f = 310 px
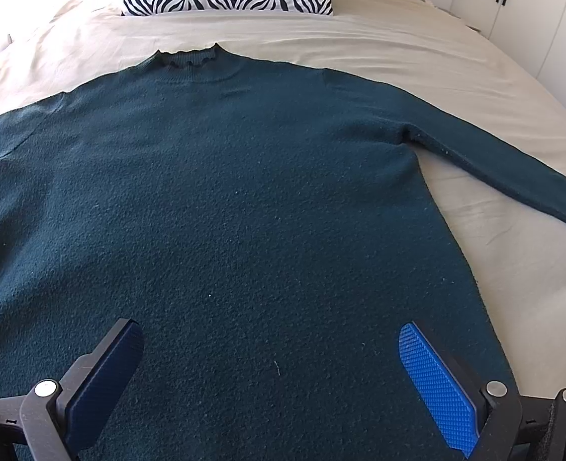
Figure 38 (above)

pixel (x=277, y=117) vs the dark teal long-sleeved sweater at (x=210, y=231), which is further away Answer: pixel (x=277, y=117)
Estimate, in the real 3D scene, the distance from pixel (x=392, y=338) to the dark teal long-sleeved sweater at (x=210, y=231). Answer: approx. 0.164m
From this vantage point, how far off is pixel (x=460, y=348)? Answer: approx. 0.199m
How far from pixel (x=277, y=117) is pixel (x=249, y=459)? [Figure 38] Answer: approx. 0.352m
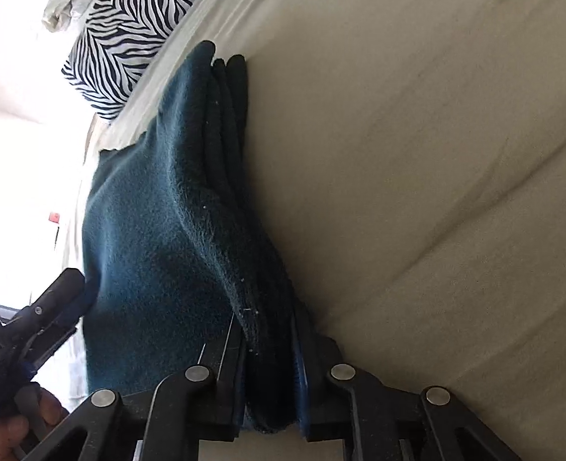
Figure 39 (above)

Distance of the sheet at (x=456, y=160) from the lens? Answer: approx. 0.106m
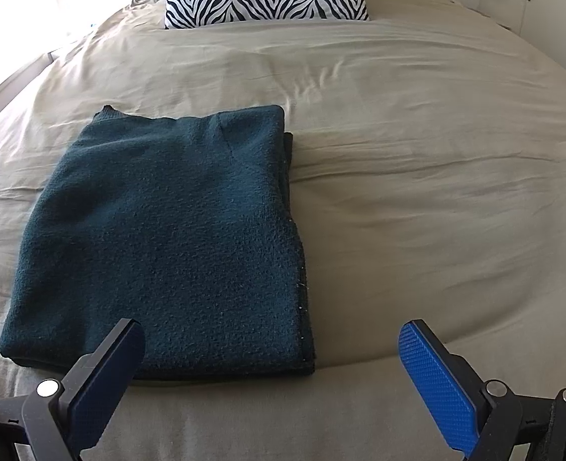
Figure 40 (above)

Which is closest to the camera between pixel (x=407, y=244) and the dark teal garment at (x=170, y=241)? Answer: the dark teal garment at (x=170, y=241)
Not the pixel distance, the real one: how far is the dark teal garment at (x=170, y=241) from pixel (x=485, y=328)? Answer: approx. 0.233m
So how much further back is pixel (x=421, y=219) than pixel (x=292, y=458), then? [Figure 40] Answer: approx. 0.114m
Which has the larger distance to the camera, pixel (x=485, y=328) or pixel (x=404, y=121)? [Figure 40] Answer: pixel (x=404, y=121)
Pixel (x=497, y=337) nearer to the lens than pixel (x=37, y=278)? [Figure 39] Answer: yes
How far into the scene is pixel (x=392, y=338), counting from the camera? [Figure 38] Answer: approx. 0.204m
